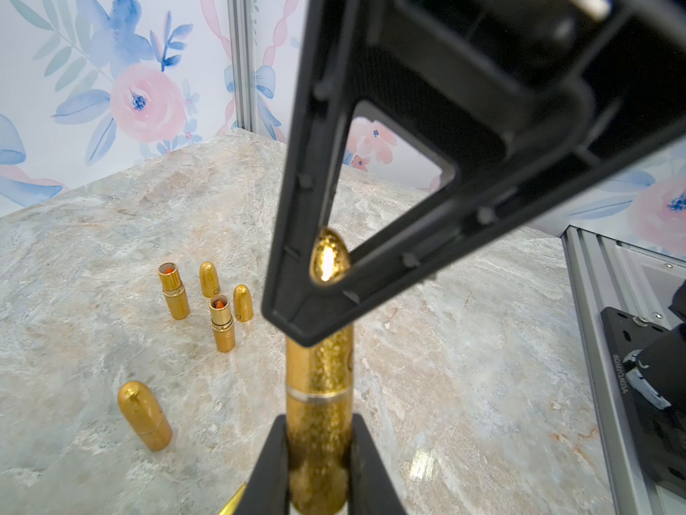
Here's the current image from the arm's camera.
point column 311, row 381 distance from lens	0.071 metres
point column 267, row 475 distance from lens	0.061 metres
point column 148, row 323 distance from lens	0.278 metres
